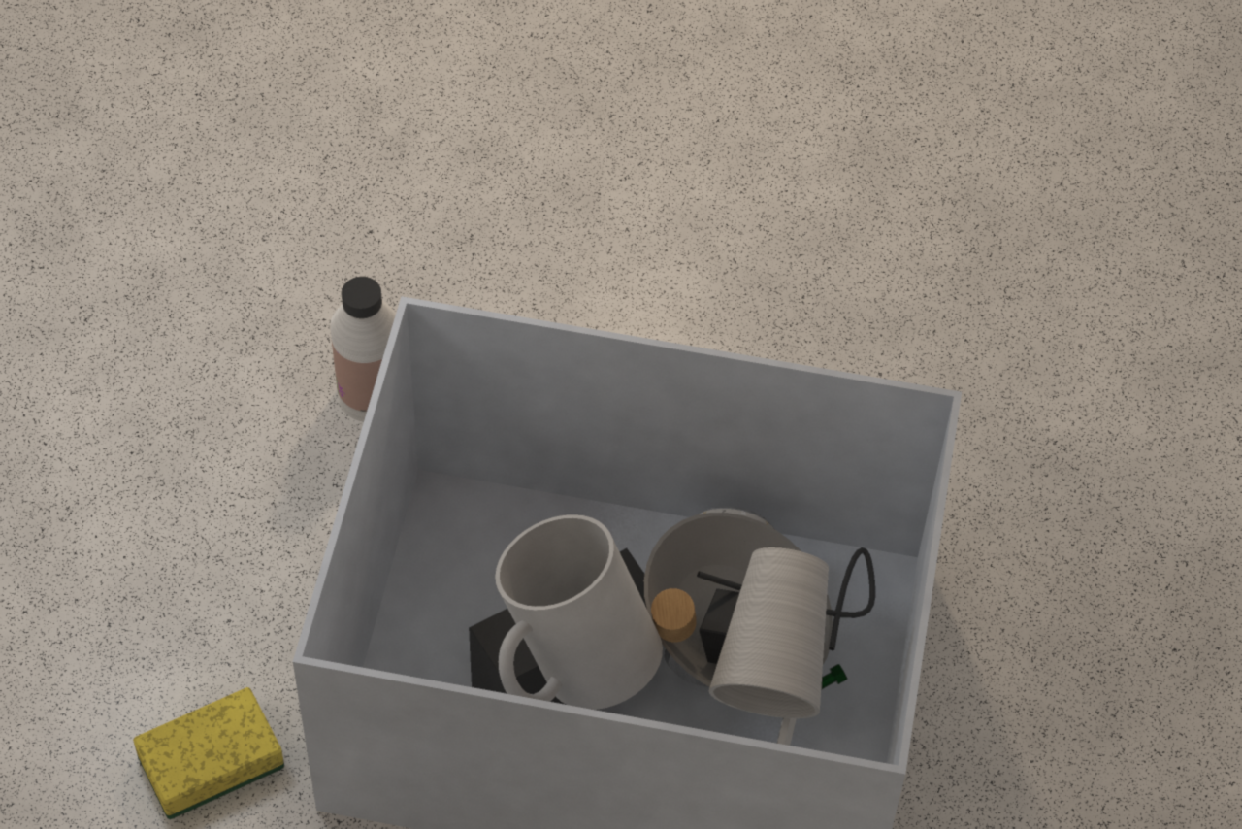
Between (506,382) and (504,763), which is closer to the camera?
(504,763)

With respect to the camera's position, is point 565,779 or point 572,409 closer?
point 565,779

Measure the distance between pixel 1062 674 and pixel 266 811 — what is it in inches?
23.34

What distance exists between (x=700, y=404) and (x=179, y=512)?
1.382ft

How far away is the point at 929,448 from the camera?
6.321 feet

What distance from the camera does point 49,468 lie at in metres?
2.078

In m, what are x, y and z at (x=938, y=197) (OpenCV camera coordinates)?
(0.266, -0.181, 2.249)

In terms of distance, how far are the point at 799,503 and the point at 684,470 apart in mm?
90

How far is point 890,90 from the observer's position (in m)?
2.313

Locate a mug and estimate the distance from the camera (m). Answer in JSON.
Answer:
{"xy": [580, 631], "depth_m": 1.786}

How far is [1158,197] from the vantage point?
225.4 centimetres

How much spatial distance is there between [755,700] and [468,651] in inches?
9.80

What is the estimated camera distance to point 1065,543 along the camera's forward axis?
2.062 m

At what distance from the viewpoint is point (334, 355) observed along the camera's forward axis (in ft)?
6.764

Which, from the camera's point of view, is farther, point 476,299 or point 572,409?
point 476,299

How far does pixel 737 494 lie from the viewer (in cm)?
202.4

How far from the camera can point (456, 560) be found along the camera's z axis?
203.7 centimetres

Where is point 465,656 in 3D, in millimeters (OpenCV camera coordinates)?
(-115, 179, 1991)
